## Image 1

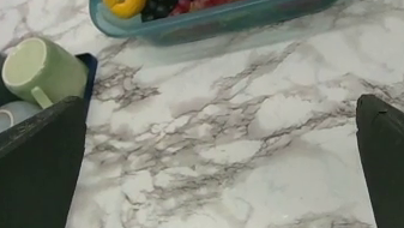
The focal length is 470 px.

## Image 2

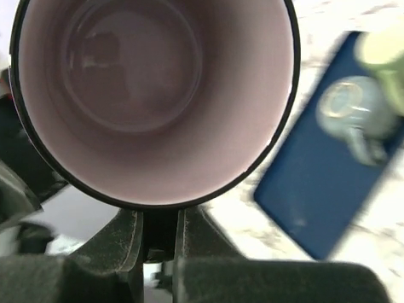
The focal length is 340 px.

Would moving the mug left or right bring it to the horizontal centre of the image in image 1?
right
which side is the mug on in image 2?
right
